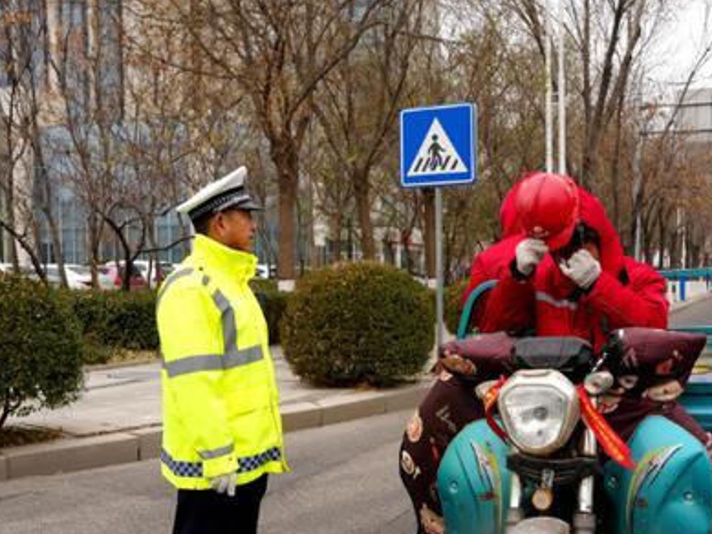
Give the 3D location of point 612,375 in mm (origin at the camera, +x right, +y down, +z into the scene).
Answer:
(816, 348, 2775)

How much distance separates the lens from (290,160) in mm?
15211

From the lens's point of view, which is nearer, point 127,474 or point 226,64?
point 127,474

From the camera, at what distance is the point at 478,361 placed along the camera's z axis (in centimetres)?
304

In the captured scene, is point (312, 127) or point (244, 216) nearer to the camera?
point (244, 216)

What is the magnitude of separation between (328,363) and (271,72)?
577 centimetres

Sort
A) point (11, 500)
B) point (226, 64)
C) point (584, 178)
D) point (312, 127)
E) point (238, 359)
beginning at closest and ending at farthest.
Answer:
1. point (238, 359)
2. point (11, 500)
3. point (226, 64)
4. point (584, 178)
5. point (312, 127)

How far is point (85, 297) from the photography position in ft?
45.8

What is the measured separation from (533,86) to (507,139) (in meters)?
2.08

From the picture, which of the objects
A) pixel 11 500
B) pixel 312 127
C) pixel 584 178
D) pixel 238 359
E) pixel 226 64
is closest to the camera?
pixel 238 359

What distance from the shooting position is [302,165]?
91.9 feet

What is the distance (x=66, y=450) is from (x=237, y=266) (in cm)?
413

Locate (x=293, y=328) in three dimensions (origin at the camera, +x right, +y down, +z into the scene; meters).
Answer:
(-0.70, 0.70, 10.21)

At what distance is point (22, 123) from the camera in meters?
15.8

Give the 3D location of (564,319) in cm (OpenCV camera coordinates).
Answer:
(79, 20, 333)

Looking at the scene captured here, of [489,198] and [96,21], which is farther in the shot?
[489,198]

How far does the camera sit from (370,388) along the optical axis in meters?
10.2

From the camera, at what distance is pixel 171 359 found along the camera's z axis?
309 cm

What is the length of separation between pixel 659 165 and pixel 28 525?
1158 inches

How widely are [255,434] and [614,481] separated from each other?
1.25m

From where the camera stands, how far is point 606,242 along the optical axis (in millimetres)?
3319

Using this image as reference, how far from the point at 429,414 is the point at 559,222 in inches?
36.8

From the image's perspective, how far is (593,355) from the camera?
2.77m
